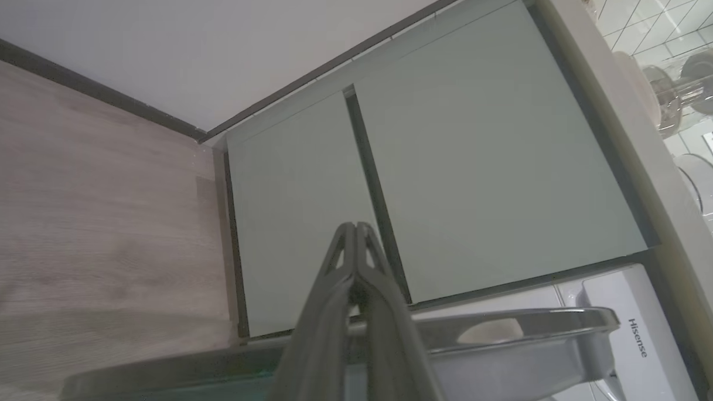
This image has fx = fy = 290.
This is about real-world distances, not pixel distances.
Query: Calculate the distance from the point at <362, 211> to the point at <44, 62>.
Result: 28.6 in.
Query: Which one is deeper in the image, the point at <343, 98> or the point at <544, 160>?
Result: The point at <343, 98>.
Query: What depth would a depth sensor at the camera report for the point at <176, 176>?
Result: 30.9 in.
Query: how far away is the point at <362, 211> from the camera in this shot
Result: 23.5 in.
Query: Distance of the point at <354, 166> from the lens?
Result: 24.6 in.
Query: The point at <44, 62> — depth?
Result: 22.1 in.
